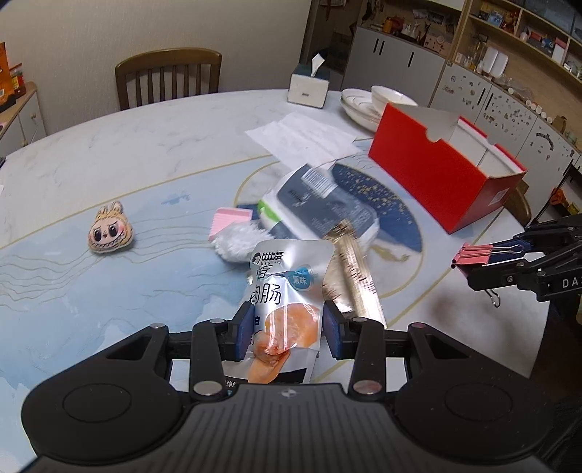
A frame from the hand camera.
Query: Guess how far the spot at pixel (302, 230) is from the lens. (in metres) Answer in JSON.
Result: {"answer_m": 0.27}
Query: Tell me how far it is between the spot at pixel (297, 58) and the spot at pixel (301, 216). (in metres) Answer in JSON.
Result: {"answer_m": 1.38}
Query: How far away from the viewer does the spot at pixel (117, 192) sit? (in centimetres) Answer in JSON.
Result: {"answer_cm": 30}
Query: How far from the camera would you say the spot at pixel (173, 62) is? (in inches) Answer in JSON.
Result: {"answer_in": 35}
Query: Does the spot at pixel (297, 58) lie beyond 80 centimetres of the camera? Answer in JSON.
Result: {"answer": true}
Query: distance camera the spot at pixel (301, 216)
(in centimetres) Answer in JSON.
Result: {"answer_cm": 27}
